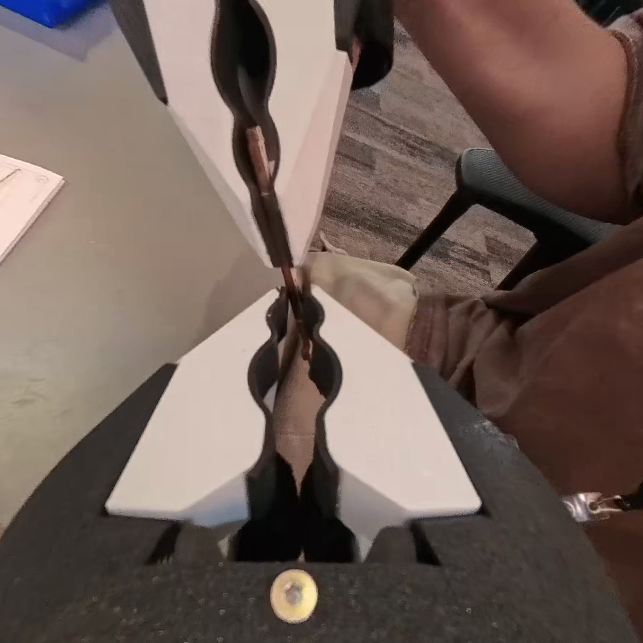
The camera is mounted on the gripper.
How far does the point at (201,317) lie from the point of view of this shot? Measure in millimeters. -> 247
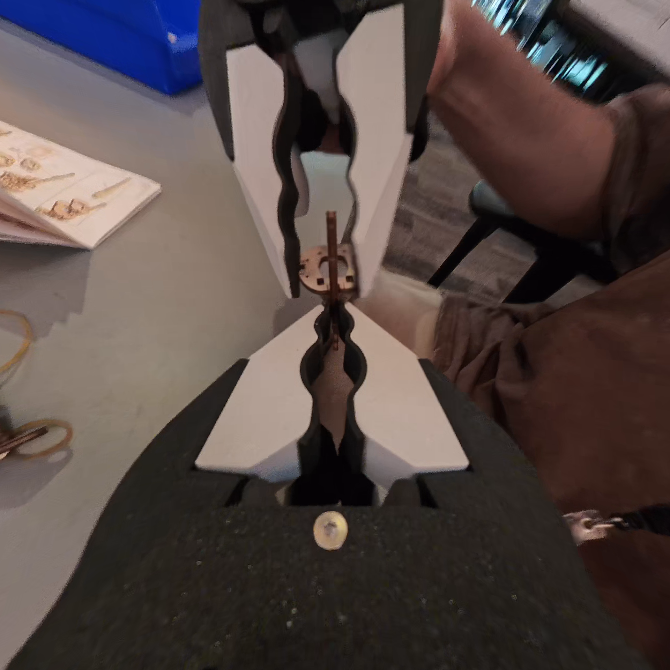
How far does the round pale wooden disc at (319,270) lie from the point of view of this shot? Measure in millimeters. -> 136
